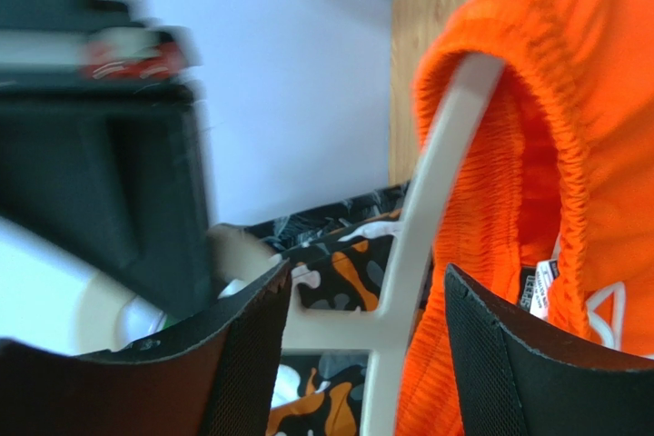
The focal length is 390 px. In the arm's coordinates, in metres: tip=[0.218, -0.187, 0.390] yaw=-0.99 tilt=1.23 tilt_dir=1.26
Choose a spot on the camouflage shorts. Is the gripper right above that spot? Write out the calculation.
Camouflage shorts: at (338, 258)
Where the gripper would land: (402, 267)
Gap right in the image: about -0.118 m
Gap up in the image: about -0.014 m (measured parallel to the ground, though from here the point appears above the landing spot)
Image right, in the arm's axes = (cos(yaw), sin(yaw)) = (cos(-0.99), sin(-0.99)) = (0.549, -0.836)
Image up, in the arm's axes = (-sin(yaw), cos(yaw)) = (0.836, 0.549)
Move = gap right * image right + gap up * image up = -0.118 * (0.549, -0.836) + (-0.014) * (0.836, 0.549) = (-0.076, 0.091) m
New position = tip + move = (0.218, -0.187) + (-0.076, 0.091) = (0.142, -0.096) m
Length of the move = sqrt((-0.076)^2 + 0.091^2) = 0.119 m
Lined up (within 0.02 m)? 0.119 >= 0.02, so no
